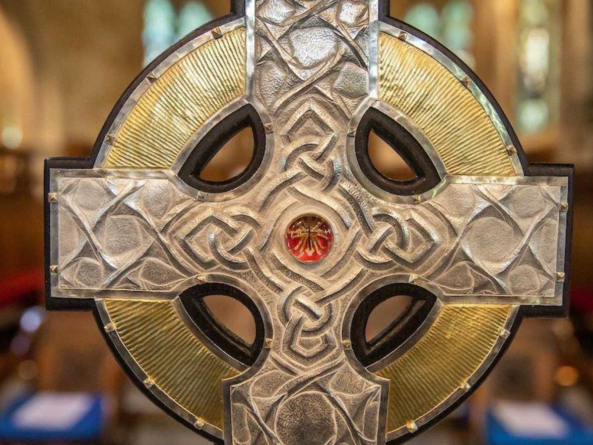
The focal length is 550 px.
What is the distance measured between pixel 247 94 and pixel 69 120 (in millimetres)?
5864

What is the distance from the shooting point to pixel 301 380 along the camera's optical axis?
80 centimetres

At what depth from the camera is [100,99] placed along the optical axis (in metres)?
5.76

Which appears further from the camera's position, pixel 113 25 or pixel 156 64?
pixel 113 25

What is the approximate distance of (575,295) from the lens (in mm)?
4388

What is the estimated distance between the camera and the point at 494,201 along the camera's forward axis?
0.79m

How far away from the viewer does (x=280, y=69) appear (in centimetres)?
79

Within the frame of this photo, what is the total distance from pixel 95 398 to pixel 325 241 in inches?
80.4

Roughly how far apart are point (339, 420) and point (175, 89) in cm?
53

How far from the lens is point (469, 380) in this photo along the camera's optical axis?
0.78 meters

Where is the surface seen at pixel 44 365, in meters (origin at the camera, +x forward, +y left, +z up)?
(2.62, 1.19, -0.68)

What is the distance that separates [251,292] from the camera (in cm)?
80

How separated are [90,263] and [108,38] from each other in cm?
581

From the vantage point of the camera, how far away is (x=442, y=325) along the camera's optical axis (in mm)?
802

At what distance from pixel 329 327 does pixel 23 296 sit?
457 centimetres

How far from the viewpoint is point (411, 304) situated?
2.73 ft

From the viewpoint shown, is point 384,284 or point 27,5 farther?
point 27,5

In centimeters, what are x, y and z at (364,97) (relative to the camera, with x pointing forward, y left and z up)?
(78, -10, 18)

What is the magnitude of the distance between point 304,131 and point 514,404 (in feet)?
6.92

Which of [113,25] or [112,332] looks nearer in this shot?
[112,332]

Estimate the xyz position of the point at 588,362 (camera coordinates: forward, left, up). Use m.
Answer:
(2.31, -1.24, -0.59)
